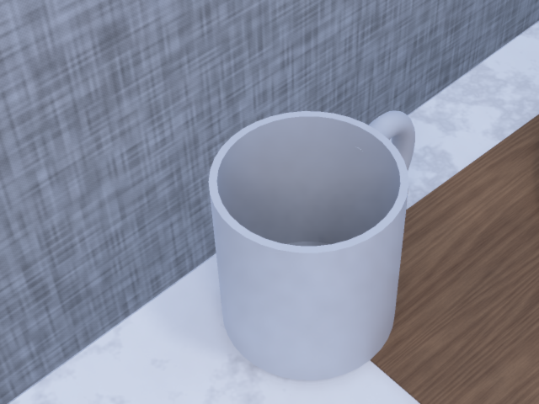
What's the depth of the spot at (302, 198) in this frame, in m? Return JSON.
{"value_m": 0.403}
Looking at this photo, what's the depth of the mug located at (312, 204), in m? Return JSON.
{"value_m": 0.406}
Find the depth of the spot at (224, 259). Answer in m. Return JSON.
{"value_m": 0.354}
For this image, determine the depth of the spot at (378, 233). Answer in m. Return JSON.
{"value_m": 0.329}
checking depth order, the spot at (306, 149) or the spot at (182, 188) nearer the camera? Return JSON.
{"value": "spot at (306, 149)"}
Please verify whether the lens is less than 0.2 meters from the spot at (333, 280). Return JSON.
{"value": false}
